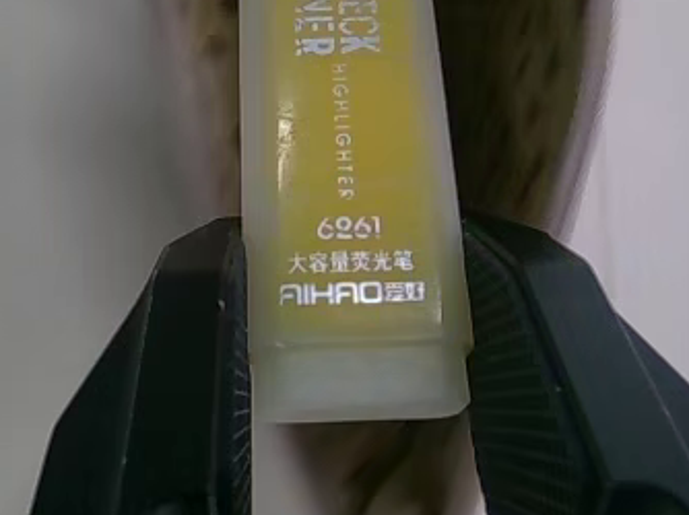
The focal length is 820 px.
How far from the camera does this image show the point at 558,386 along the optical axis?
0.066 metres

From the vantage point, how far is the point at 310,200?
0.091 metres

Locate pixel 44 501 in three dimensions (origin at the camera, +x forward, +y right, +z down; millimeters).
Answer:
(59, -22, 18)

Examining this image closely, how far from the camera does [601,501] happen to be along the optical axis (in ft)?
0.200

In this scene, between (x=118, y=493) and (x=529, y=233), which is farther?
(x=529, y=233)

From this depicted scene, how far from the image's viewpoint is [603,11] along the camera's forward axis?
0.112 m

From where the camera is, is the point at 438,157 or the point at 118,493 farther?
the point at 438,157

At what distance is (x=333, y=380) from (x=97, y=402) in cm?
2.9

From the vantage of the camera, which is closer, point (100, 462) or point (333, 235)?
point (100, 462)

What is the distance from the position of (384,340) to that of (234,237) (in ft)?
0.064

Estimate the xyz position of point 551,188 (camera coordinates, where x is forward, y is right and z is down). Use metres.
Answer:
(0.119, 0.029, -0.010)

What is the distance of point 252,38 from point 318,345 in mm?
39

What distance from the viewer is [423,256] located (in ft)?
0.291

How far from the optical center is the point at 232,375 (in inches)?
2.67

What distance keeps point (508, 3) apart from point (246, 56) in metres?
0.042

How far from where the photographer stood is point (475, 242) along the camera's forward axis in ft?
0.292

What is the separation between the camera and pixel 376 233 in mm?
89

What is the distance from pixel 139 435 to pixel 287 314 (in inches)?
1.11

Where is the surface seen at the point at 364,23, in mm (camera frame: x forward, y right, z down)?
(99, 2, -29)

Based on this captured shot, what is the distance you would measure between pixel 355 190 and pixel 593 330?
31 mm

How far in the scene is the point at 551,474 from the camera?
66mm
